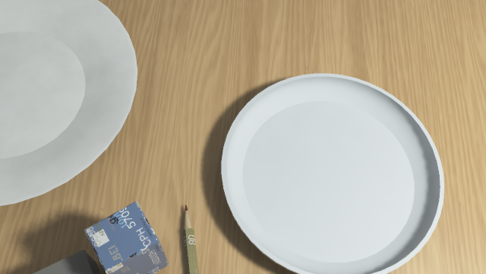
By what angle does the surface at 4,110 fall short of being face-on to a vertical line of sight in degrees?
0
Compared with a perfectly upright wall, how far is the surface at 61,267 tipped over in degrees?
90
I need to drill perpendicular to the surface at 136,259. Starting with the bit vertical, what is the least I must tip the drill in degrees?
90
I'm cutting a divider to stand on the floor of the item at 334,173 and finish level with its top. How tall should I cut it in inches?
0.7
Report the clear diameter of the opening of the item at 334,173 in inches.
6.5
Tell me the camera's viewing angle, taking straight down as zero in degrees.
26
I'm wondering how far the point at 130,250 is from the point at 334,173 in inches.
7.0
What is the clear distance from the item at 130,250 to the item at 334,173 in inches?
2.2
